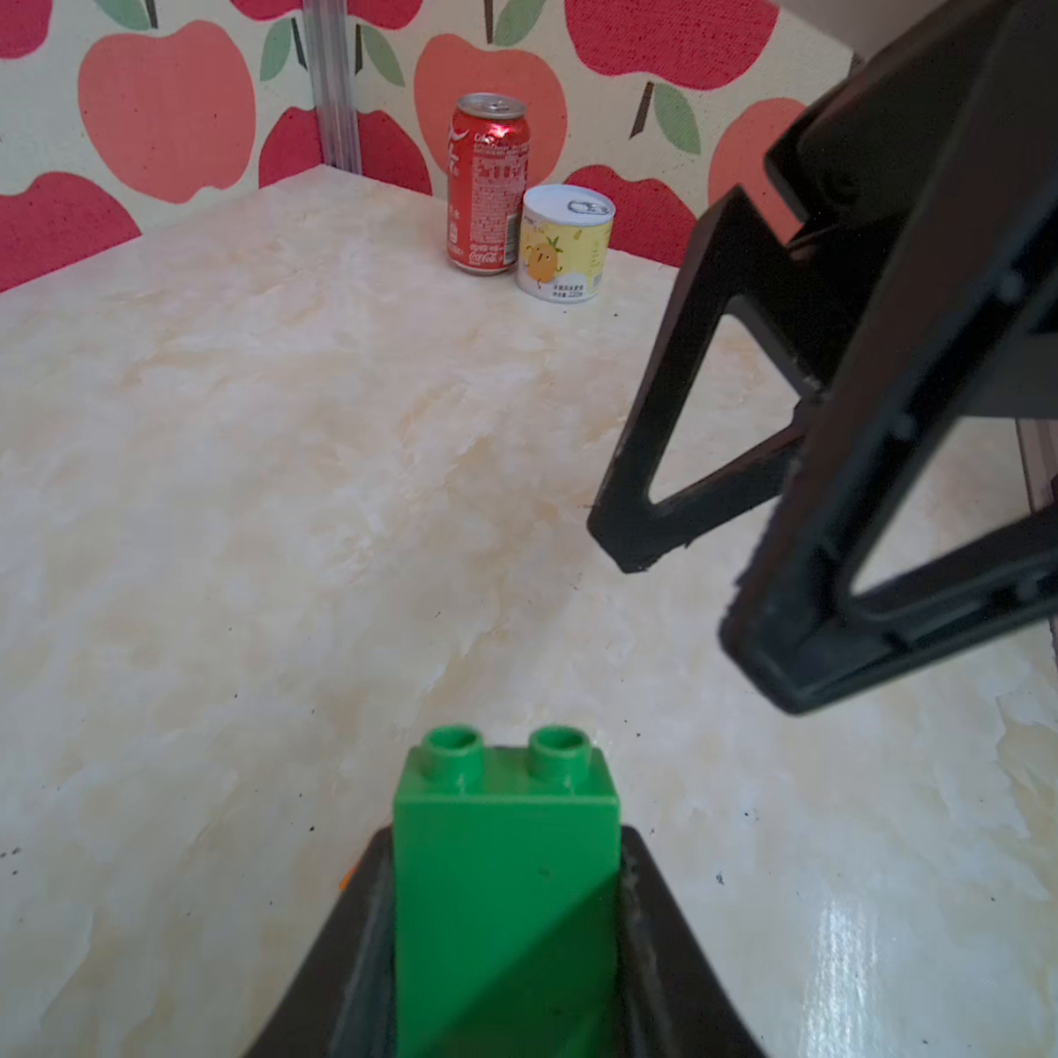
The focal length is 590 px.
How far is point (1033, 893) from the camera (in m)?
0.22
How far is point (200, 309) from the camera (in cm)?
45.5
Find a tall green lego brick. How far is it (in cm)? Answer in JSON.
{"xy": [505, 831], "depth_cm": 7.7}
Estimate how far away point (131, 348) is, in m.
0.41
